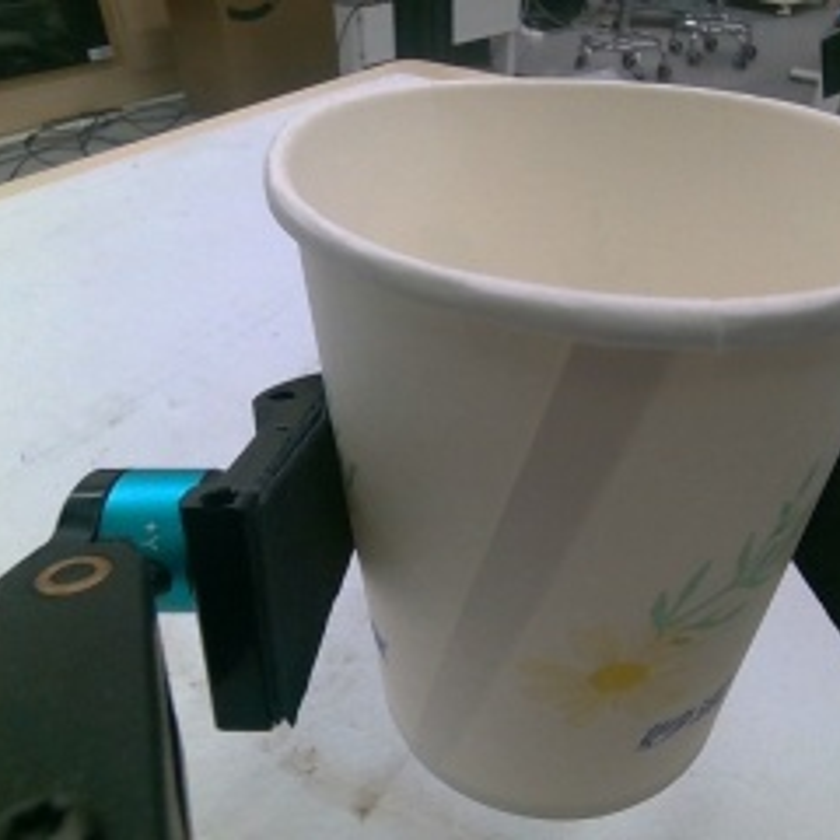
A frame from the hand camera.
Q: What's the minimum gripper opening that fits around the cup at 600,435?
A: It measures about 0.056 m.
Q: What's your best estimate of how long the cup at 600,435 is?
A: I'd say 0.080 m.
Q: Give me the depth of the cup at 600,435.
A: 0.063 m, roughly.
